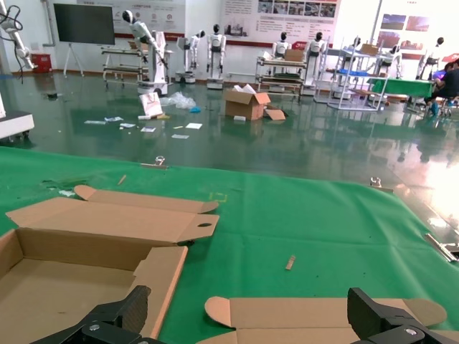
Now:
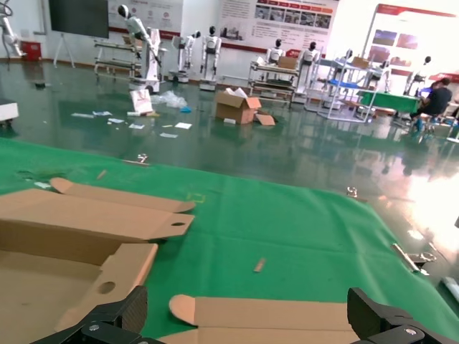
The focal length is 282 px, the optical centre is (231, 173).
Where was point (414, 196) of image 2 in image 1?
[434, 183]
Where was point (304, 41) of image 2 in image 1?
[310, 32]
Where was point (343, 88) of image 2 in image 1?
[352, 77]
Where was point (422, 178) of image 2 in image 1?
[441, 164]
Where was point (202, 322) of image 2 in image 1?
[239, 323]
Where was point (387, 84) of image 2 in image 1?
[399, 70]
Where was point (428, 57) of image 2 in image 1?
[440, 38]
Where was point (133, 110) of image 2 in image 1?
[144, 114]
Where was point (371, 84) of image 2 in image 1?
[381, 70]
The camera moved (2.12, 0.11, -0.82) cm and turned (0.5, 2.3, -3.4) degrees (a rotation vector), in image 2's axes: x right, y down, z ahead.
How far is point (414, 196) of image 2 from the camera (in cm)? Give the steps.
In image 1: (434, 183)
Lens distortion: small
With the camera's turn undone = (434, 183) rotated by (-0.5, -2.3, 3.4) degrees = (416, 197)
Parallax in x = 416 - 414 = 2 px, too small to triangulate
Depth by eye ≈ 278.9 cm
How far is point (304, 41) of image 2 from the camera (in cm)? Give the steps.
In image 1: (310, 32)
Lens distortion: small
With the camera's turn undone = (310, 32) rotated by (-0.5, -2.3, 3.4) degrees = (306, 41)
Parallax in x = 306 - 304 = 2 px, too small to triangulate
Depth by eye ≈ 554.8 cm
